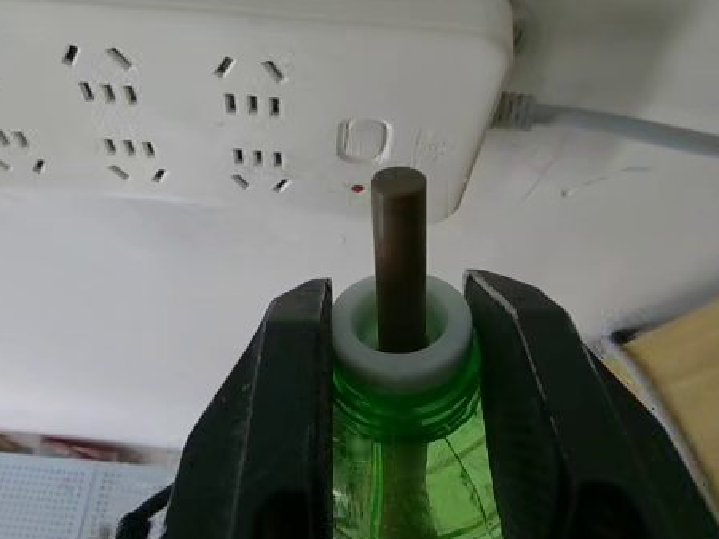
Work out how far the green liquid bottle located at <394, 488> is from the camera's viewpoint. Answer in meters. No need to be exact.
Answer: It's roughly 0.09 meters from the lens.
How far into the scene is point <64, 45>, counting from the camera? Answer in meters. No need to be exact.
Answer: Somewhere near 0.15 meters.
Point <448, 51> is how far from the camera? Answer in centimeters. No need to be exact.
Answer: Looks like 15 centimeters.
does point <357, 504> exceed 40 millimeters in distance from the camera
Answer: yes
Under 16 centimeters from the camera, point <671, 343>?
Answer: no
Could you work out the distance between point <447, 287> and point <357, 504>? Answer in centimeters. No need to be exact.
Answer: ~4 centimeters
